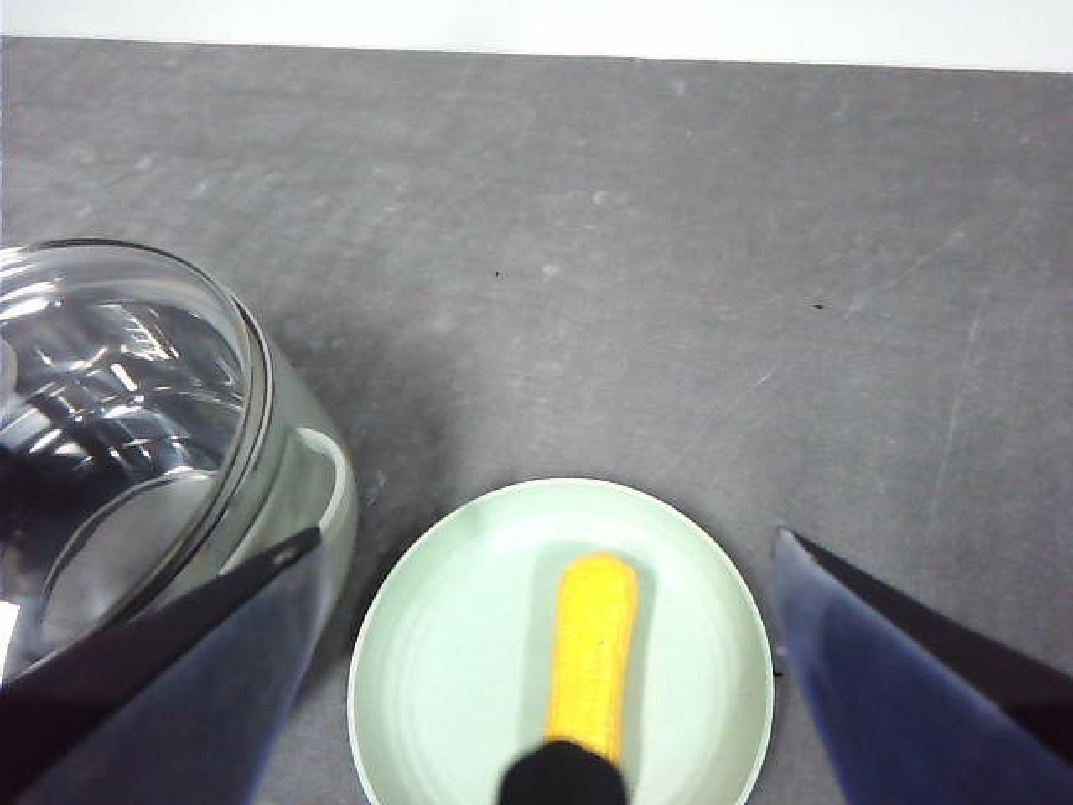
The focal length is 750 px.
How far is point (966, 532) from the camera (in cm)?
39.9
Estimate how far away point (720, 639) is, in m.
0.374
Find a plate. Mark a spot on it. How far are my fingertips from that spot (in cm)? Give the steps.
Where the fingertips would meet: at (549, 546), depth ~ 13.4 cm
Plate: at (453, 673), depth ~ 38.3 cm
Ahead = object depth - fingertip depth = 38.3 - 13.4 = 24.9 cm
Right of the fingertips ~ -4.9 cm
Down from the fingertips ~ 11.2 cm
Straight-line distance = sqrt(ahead**2 + right**2 + down**2) = sqrt(24.9**2 + (-4.9)**2 + 11.2**2) = 27.7 cm
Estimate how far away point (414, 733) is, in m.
0.367
